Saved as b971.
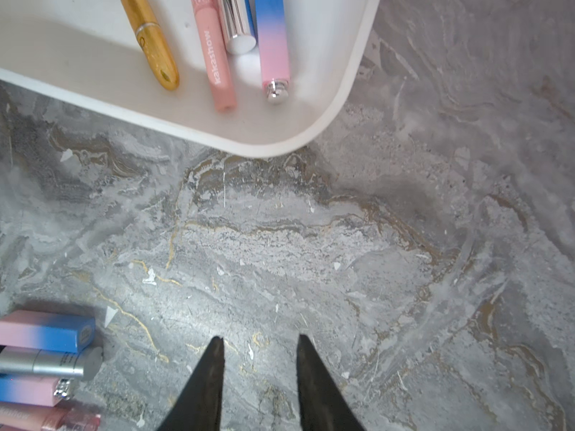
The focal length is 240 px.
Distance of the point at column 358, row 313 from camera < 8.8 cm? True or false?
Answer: false
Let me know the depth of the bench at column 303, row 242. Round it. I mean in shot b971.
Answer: 20 cm
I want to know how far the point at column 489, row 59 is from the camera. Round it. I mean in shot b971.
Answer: 20 cm
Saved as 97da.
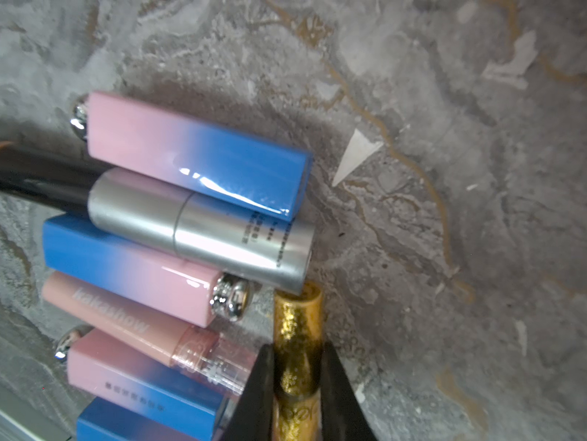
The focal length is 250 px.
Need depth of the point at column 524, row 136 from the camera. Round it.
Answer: 7 cm
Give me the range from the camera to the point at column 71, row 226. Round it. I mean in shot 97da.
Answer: 9 cm
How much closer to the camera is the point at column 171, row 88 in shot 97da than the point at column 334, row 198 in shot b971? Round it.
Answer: 11 cm
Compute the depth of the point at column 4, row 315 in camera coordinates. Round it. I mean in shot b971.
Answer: 18 cm
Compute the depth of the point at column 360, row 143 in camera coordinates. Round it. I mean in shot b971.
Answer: 20 cm
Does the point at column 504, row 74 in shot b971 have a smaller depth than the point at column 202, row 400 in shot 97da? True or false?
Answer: false
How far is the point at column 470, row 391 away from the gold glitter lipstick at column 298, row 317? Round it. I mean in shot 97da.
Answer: 8 cm
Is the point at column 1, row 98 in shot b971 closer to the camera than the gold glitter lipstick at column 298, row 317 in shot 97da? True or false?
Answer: false
